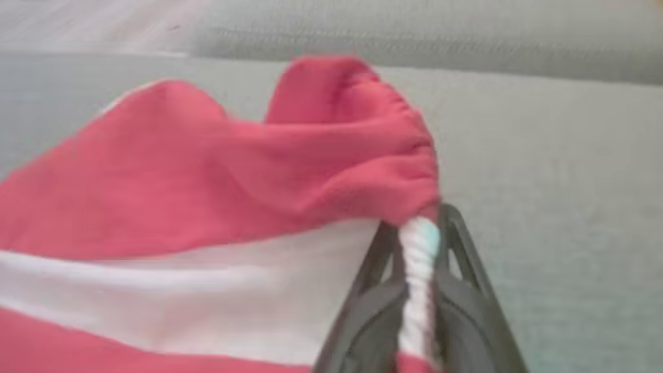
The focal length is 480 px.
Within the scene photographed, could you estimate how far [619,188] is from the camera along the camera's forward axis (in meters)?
0.21

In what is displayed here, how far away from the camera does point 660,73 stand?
0.43 meters

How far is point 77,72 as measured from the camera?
13.59 inches

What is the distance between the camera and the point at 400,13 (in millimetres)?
481

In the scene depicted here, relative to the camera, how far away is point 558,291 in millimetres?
167

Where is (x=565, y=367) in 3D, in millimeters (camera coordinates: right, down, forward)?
(76, 60, 146)

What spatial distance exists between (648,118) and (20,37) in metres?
1.53

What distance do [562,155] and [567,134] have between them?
0.02m

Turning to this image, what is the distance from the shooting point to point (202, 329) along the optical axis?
0.15 m

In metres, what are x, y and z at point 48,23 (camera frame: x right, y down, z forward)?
(-0.774, -0.451, 1.449)

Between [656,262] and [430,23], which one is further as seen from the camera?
[430,23]

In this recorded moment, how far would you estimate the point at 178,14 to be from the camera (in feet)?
4.76

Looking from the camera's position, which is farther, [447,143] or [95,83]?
[95,83]

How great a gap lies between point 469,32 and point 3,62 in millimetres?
379

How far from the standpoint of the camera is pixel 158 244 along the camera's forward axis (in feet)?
0.55

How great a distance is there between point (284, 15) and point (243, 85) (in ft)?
0.72

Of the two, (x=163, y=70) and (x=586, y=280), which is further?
(x=163, y=70)
